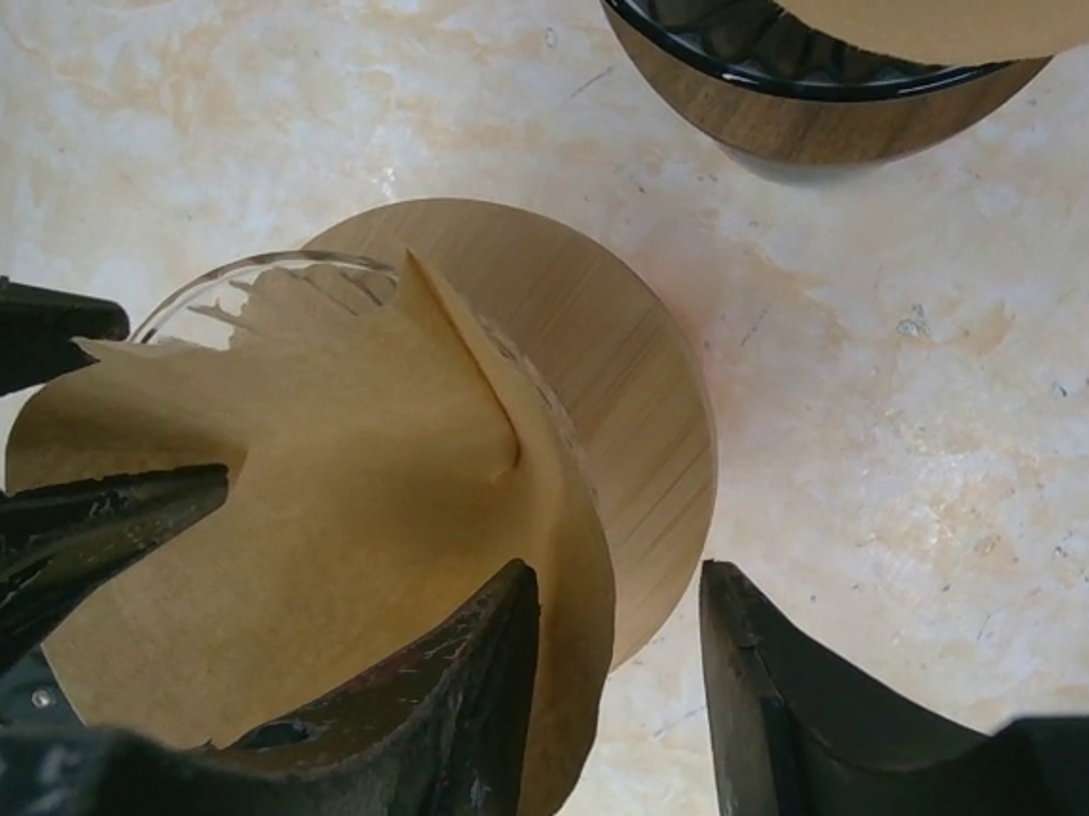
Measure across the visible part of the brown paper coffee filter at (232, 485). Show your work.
True size ≈ 9.9 cm
Edge pixels: (14, 429), (611, 584)
Size in the image = √((611 - 14)² + (584 - 429)²) = 617 px
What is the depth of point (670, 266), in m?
0.308
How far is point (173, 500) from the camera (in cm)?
13.8
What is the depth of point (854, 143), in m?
0.157
